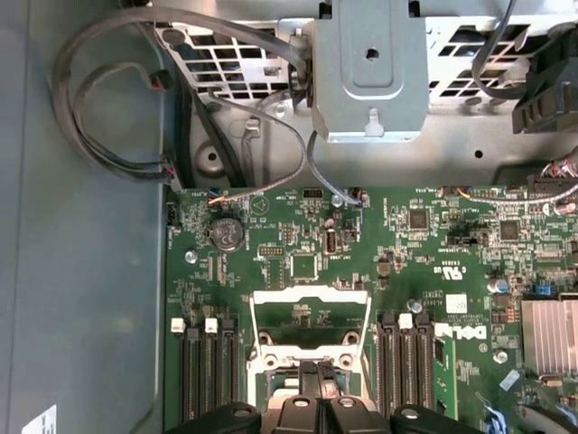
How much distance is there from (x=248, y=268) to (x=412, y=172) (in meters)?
0.13

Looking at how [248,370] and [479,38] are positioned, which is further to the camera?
[248,370]

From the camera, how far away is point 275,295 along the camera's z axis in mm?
225

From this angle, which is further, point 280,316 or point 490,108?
point 490,108

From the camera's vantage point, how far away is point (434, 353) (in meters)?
0.21

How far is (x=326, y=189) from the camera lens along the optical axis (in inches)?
9.14

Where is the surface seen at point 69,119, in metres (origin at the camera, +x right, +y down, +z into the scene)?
(-0.080, -0.037, 0.129)

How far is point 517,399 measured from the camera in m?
0.22

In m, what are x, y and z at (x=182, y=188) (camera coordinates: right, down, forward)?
(-0.068, -0.021, 0.227)

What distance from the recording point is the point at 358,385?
221mm

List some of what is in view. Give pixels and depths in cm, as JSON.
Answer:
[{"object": "metal cage", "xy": [368, 73], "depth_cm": 15.2}, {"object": "finned heatsink", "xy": [550, 335], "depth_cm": 21.2}, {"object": "cover", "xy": [310, 292], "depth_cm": 22.7}, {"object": "green board", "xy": [416, 243], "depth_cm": 22.9}]

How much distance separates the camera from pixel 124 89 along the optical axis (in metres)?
0.18

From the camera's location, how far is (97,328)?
0.16 m

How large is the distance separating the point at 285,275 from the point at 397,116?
0.397 ft

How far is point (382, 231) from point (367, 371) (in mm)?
87

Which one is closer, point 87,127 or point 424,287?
point 87,127

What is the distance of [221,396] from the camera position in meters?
0.22

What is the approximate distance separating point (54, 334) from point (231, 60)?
0.15 metres
